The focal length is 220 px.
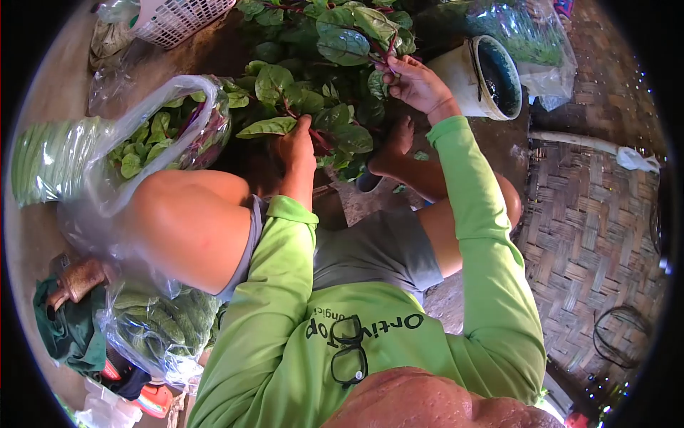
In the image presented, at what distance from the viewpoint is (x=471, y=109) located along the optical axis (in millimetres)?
562

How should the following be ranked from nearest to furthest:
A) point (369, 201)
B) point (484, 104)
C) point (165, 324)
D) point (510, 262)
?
point (510, 262) → point (165, 324) → point (484, 104) → point (369, 201)

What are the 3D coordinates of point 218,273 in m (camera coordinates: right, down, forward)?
(-0.178, 0.079, 0.273)

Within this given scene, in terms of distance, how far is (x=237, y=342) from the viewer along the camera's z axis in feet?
0.676

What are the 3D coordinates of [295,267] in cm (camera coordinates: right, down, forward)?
(-7.0, 7.4, 32.0)

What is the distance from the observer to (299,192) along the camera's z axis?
0.370 m

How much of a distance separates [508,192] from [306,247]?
408 mm

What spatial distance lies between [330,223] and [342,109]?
28.4 centimetres

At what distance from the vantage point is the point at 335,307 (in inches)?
12.17

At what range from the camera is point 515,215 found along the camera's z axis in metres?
0.337

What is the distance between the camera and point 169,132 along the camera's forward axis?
1.044 ft

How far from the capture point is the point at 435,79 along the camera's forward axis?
0.992 feet

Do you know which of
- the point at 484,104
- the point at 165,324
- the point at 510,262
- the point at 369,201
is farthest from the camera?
the point at 369,201

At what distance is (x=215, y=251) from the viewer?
25.8 centimetres

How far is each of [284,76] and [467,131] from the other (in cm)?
38.1

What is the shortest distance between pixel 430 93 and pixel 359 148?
0.212 metres

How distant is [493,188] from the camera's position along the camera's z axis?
297 mm

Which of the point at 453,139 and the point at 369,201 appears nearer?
the point at 453,139

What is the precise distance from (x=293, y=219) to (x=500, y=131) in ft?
4.173

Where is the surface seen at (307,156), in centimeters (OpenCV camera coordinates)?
(-6.3, -11.5, 39.2)

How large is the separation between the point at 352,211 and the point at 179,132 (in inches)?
23.56
